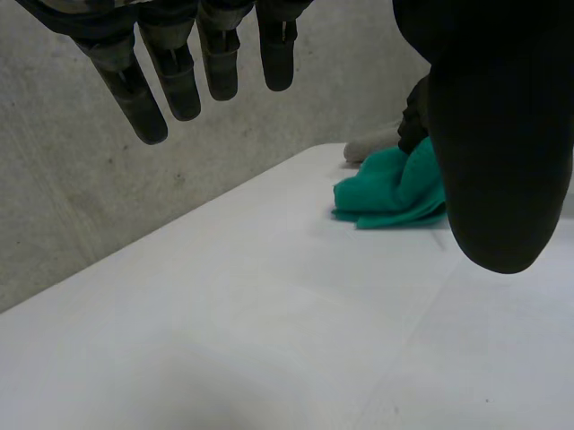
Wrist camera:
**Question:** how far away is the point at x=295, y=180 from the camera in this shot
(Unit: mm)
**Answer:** It's 754 mm away.

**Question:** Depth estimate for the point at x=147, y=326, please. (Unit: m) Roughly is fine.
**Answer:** Its depth is about 0.40 m.

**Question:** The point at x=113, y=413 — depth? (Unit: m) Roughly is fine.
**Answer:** It's 0.30 m away.

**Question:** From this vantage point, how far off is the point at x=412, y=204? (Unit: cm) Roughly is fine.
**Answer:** Around 47 cm.

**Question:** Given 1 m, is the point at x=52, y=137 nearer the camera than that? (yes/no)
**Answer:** yes

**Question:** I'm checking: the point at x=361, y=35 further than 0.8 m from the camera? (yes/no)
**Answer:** yes

